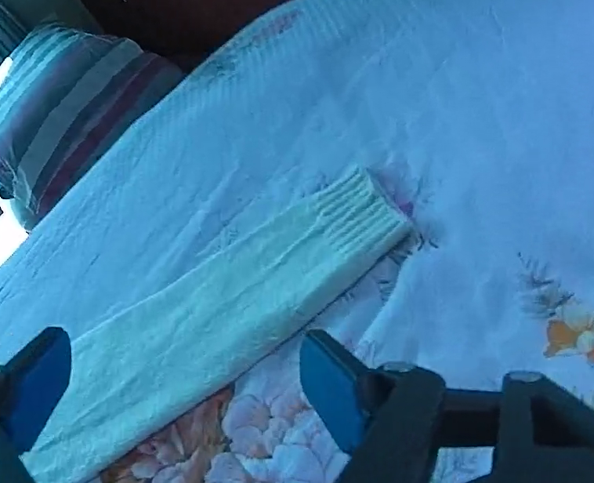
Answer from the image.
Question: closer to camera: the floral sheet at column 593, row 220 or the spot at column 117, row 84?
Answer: floral sheet at column 593, row 220

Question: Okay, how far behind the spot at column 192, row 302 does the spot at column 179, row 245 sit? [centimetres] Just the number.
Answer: 4.9

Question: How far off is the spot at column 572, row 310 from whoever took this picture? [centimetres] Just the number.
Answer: 19.4

